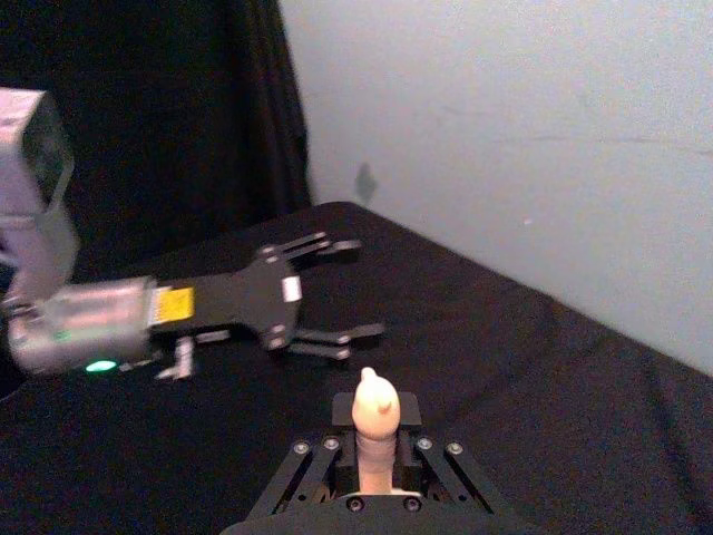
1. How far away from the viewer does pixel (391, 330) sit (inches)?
Roughly 18.3 in.
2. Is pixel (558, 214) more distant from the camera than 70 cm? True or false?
False.
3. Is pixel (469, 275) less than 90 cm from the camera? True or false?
True.
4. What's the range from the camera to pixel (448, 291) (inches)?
Roughly 20.1 in.
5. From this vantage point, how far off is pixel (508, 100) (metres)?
Roughly 0.439 m.
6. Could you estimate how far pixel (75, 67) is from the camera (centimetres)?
Roughly 68.6 cm.
